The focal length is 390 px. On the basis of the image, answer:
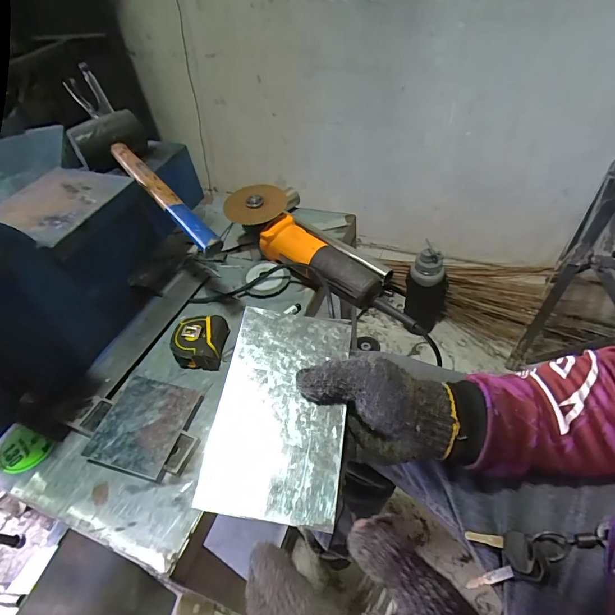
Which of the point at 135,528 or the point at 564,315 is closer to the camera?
the point at 135,528

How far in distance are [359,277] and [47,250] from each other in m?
0.378

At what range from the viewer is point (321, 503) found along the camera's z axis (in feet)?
0.916

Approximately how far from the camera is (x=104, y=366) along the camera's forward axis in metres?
0.524

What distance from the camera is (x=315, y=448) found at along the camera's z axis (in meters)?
0.298

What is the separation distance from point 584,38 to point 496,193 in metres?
0.463

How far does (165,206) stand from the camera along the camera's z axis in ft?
1.676

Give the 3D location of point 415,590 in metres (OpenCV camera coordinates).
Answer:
(0.061, 0.160, 0.221)

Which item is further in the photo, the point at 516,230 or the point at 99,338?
the point at 516,230

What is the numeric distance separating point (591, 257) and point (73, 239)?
34.34 inches

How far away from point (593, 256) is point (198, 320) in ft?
2.427

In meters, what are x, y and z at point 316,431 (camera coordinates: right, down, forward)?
(0.007, 0.097, 0.306)

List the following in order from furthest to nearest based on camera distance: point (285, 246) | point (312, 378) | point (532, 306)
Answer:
1. point (532, 306)
2. point (285, 246)
3. point (312, 378)

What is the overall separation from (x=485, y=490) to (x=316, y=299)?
1.125 ft

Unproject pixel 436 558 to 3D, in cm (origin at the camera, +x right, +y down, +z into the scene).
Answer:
(26.2, 50.9, 79.3)

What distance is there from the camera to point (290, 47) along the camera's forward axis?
1.126 m

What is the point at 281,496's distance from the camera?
28.0 centimetres

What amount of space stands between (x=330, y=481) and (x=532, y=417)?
17.4 centimetres

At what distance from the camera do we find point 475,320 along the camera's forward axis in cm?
115.9

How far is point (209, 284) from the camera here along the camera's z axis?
0.638 meters

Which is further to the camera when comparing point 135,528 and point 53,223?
point 53,223

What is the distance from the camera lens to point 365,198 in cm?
141.4

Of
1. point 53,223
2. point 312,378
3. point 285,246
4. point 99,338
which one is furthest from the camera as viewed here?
point 285,246
